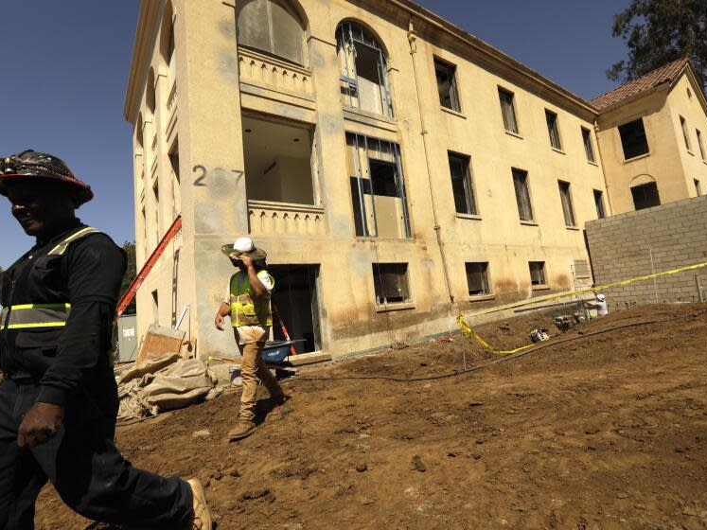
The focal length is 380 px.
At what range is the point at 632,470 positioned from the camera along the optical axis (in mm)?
2608

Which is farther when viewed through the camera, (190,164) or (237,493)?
(190,164)

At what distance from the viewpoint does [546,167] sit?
15877 millimetres

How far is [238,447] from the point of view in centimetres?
402

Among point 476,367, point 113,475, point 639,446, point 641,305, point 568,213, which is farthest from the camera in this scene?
point 568,213

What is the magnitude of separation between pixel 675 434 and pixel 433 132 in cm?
1051

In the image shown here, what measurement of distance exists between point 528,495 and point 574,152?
18970 mm

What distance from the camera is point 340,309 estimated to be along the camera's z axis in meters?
8.81

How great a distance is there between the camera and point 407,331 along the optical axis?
392 inches

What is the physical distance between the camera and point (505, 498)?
2510mm

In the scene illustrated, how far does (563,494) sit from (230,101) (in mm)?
8533

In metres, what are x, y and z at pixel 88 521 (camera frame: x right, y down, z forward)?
(-2.08, 2.01, 2.89)

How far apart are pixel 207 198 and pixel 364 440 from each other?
5663 mm

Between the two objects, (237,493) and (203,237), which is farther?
(203,237)

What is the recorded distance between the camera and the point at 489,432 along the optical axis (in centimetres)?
359

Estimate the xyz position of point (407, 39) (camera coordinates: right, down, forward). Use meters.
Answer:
(1.68, -7.12, 12.05)

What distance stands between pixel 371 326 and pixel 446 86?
9.24 m

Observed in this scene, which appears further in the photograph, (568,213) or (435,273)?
(568,213)

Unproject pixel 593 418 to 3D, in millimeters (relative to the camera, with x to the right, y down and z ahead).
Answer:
(2133, 1368, 3481)

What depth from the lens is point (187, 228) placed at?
7539 millimetres

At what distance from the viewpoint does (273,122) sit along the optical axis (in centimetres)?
913

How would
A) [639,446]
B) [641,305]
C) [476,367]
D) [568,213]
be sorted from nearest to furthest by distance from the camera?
[639,446] → [476,367] → [641,305] → [568,213]

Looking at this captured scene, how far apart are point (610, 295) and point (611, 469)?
488 inches
